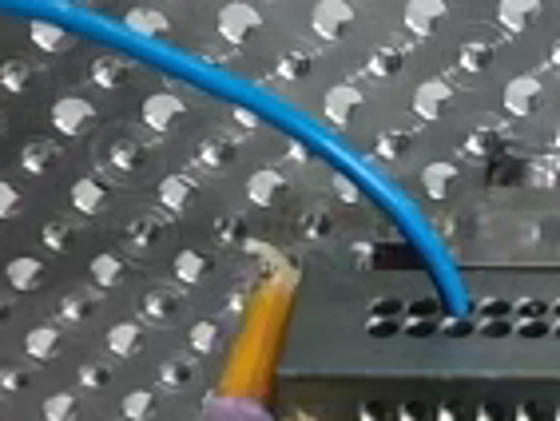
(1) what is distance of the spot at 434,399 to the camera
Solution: Approximately 11.7 centimeters.
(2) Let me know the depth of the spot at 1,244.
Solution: Approximately 29.8 centimeters.
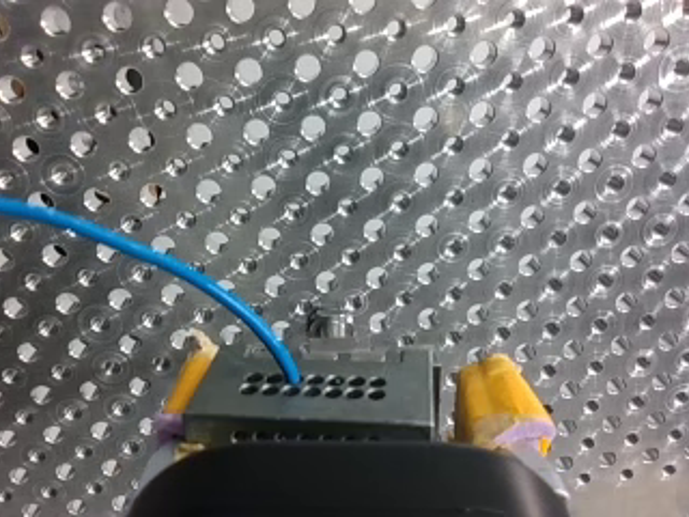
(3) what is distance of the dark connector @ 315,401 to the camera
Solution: Approximately 10.8 centimeters.
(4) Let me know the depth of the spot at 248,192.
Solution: Approximately 24.0 centimeters.
